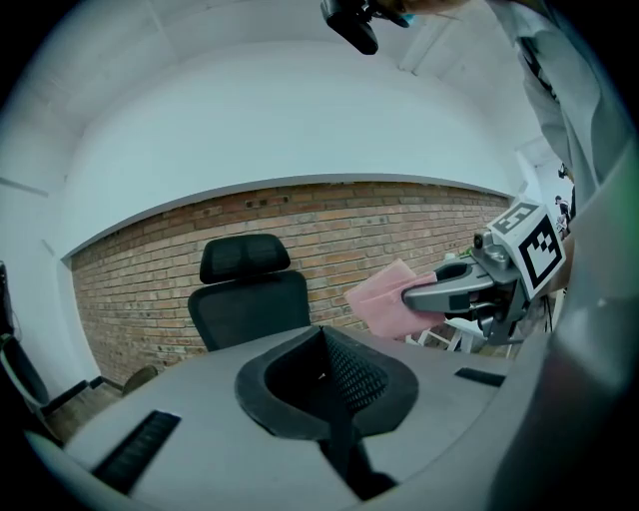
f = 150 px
1. Which sits in front relative to the camera, the point at (207, 333) or the point at (249, 149)?
The point at (207, 333)
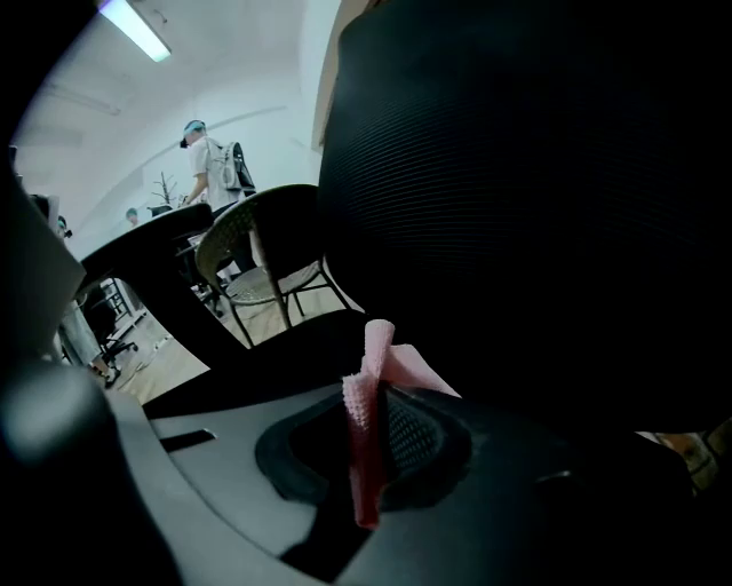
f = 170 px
2. Which sits in front relative to the camera, the point at (360, 205) or the point at (359, 451)?
The point at (359, 451)
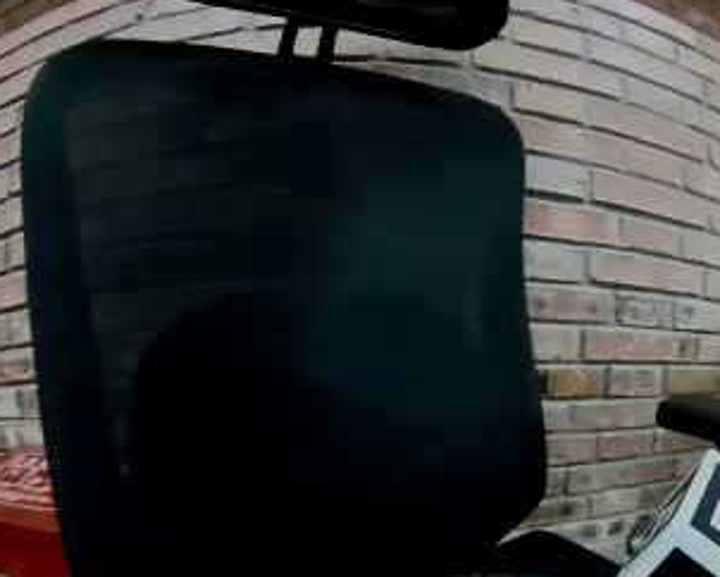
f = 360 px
3. Which sits in front relative to the camera, the point at (530, 75) or the point at (351, 134)?
The point at (351, 134)
